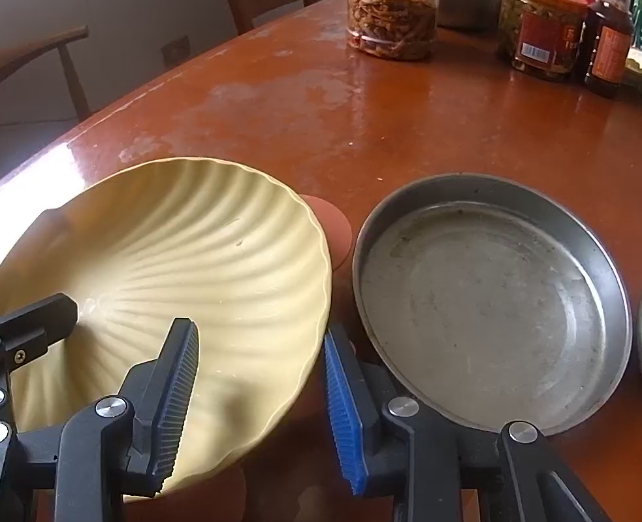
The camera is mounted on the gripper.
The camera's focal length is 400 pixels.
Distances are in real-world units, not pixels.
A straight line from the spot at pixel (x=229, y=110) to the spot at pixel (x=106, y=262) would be 172 millimeters long.
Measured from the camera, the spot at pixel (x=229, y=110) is 289 millimeters away.
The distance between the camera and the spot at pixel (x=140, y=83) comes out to 1023 millimeters.
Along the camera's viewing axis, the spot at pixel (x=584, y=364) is 152 millimeters out.
